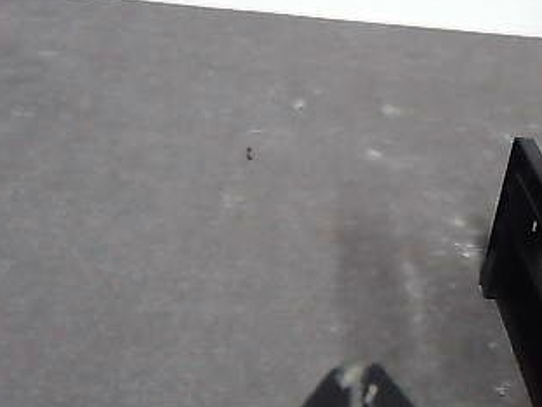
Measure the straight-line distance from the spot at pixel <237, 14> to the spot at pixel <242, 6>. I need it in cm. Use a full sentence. Between the spot at pixel <237, 14> and the spot at pixel <242, 6>, the distance is 1.7 centimeters.
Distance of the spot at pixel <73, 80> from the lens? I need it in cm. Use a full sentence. The spot at pixel <73, 80> is at a depth of 55.8 centimeters.
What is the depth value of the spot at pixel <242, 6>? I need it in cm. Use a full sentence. The spot at pixel <242, 6> is at a depth of 72.1 centimeters.
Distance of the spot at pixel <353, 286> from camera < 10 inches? No
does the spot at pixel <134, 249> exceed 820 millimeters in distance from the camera No
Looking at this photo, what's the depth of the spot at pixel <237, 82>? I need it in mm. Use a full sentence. Measured from the camera, the spot at pixel <237, 82> is 574 millimeters away.
